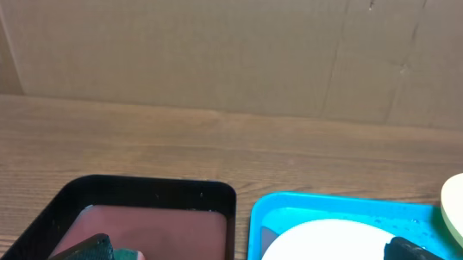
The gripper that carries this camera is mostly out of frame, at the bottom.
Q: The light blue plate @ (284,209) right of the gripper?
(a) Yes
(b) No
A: (a) Yes
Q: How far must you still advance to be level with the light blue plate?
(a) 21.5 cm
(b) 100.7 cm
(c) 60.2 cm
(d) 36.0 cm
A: (a) 21.5 cm
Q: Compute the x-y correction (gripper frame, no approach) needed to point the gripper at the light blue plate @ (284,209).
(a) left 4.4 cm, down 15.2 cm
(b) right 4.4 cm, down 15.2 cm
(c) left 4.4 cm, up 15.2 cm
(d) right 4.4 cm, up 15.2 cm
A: (b) right 4.4 cm, down 15.2 cm
